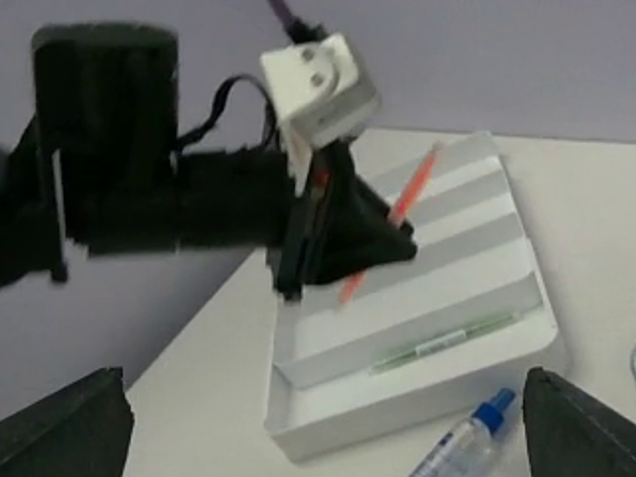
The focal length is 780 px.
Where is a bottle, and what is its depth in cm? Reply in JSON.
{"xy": [462, 456], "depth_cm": 59.5}
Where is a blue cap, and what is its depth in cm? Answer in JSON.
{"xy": [492, 410], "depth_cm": 60.8}
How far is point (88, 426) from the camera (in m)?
0.127
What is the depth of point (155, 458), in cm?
78.3
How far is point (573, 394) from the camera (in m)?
0.126
